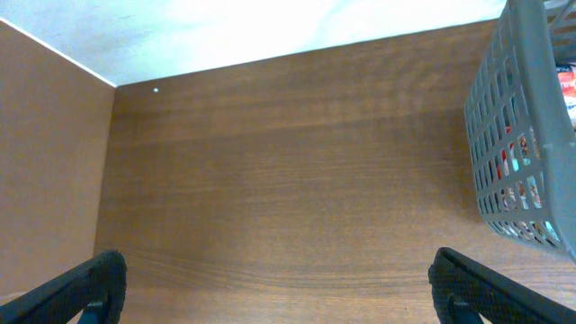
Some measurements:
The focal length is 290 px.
Distance to the spot at pixel 116,21 exceeds distance to the basket at 521,153 by how much in cm? Just the number. -> 25.5
Q: distance between the spot at pixel 78,177 and the basket at 521,153 in cm? Just the number. -> 69.1
If I'm looking through this camera, how far away is the spot at pixel 292,262 in cm? Just the number. -> 47.3
Depth difference? the spot at pixel 78,177 vs. the spot at pixel 319,249. (in cm) Just the number. -> 10.8
The spot at pixel 534,61 is how far from the camera in cm? Just the number. -> 18.8
Report the depth value at the spot at pixel 354,75. (in cm) Just the number. -> 52.1
